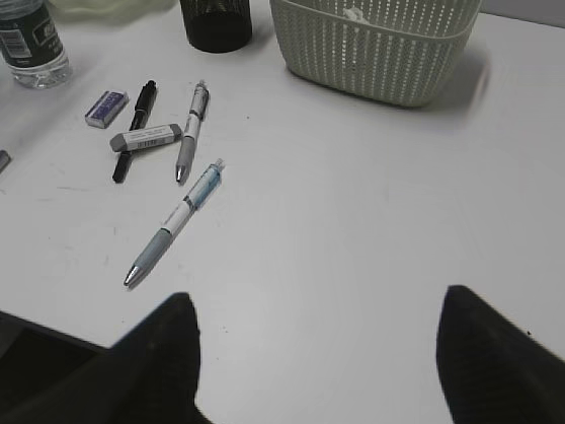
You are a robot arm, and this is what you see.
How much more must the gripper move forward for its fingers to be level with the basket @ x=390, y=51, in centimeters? around 38.7 centimeters
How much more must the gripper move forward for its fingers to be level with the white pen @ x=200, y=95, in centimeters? around 42.0 centimeters
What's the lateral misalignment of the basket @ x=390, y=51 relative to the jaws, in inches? right: 2.8 inches
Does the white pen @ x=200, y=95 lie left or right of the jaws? left
